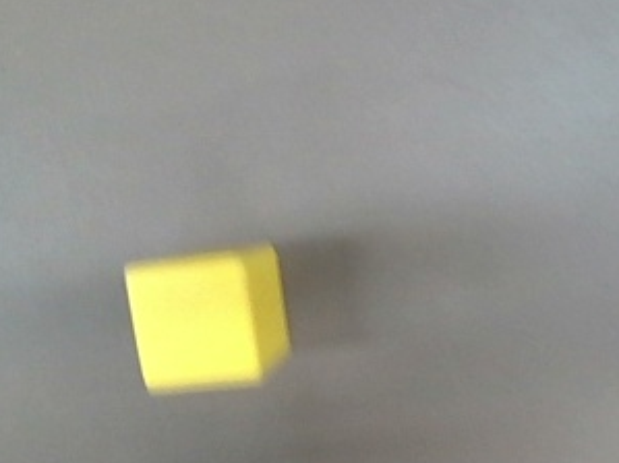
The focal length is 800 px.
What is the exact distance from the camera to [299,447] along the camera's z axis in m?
0.384

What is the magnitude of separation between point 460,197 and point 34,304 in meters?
0.212

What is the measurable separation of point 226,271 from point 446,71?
12.8 centimetres

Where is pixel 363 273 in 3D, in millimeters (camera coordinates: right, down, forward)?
(25, 20, 369)

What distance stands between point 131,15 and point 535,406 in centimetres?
25.3

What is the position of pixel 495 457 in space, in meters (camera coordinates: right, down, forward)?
(0.087, 0.107, 0.362)

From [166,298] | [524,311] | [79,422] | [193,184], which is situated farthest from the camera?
[79,422]

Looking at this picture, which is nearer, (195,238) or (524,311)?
(524,311)

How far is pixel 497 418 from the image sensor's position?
36.0 cm

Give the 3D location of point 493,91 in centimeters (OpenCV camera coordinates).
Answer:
(8.0, -6.0, 34.8)

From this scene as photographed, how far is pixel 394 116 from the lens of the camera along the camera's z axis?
14.14 inches

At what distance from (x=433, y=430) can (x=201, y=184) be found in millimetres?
157

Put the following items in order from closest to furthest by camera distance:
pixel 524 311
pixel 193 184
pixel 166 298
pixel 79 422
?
pixel 166 298 < pixel 524 311 < pixel 193 184 < pixel 79 422

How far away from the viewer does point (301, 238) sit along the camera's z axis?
0.374m

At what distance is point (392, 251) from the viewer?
1.197ft

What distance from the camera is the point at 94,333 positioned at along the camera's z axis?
1.319 ft

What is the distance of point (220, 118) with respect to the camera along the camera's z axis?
1.239ft

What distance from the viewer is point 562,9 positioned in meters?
0.338

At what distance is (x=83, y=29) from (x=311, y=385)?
0.191 metres

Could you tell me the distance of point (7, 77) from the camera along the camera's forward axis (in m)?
0.399

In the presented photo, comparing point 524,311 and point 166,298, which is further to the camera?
point 524,311

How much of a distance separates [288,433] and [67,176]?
0.158 m

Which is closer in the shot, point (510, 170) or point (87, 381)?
point (510, 170)
